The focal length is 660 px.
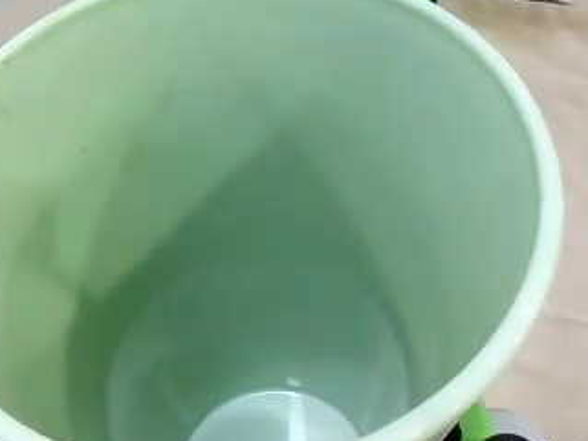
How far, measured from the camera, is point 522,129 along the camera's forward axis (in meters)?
0.09

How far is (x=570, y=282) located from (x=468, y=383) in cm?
22.1

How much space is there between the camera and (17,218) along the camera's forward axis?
0.11 metres

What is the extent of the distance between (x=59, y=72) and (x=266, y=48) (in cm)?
3.8

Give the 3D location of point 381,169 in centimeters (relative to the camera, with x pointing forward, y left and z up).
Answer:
(12.6, -1.7, 1.0)

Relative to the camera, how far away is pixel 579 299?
0.847 ft

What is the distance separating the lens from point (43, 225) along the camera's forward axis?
0.378 ft

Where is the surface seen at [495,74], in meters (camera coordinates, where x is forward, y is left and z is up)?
(0.093, -0.030, 0.021)

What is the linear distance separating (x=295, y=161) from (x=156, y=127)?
29 millimetres

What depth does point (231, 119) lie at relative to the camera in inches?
5.09

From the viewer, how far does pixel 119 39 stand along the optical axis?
11.3 centimetres

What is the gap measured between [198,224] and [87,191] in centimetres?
2.9

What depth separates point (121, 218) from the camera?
5.21 inches

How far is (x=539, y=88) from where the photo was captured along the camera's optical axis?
1.112 feet

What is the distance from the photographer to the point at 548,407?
0.749 ft

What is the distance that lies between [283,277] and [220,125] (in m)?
0.04

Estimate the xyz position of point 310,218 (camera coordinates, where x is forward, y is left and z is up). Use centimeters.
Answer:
(14.4, -0.4, 0.0)

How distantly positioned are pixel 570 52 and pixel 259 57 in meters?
0.30
